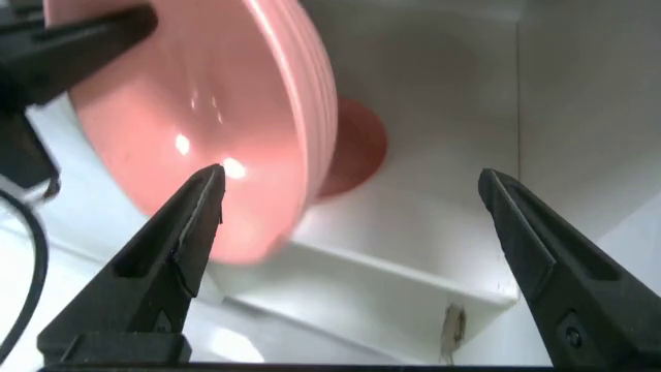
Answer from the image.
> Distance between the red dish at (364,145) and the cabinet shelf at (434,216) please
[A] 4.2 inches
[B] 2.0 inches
[A]
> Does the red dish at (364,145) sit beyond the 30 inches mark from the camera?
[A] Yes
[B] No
[B]
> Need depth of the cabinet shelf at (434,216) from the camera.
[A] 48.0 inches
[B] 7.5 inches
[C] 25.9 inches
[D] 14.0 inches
[D]
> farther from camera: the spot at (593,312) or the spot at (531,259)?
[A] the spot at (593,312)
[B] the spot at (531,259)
[B]
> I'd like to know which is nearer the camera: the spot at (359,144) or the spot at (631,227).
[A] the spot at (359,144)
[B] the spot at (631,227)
[B]
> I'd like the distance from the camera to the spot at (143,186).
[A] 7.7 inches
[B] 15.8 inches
[A]
